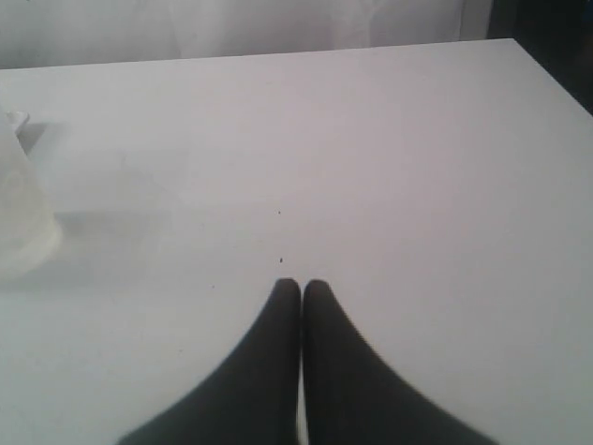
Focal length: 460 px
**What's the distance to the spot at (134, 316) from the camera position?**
about 28.5 centimeters

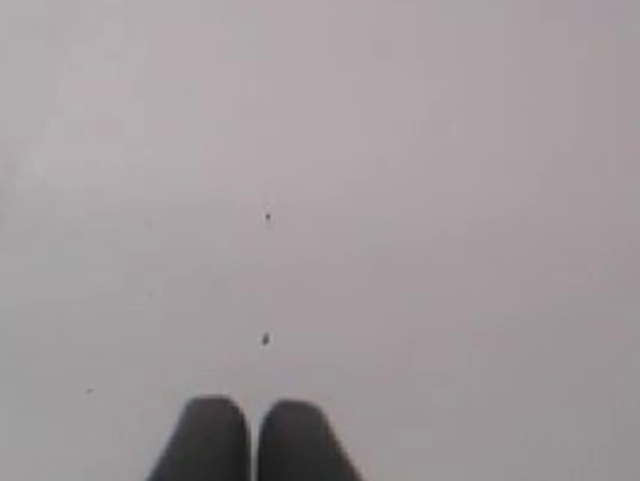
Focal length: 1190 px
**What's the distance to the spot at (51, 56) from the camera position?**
about 42.6 centimeters

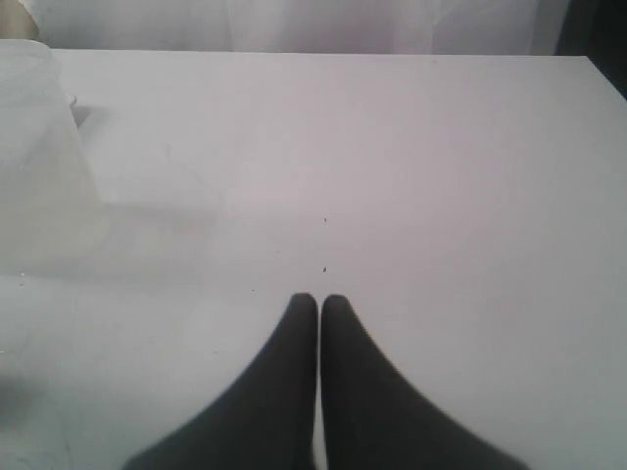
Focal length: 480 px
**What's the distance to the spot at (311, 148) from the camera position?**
about 44.0 centimeters

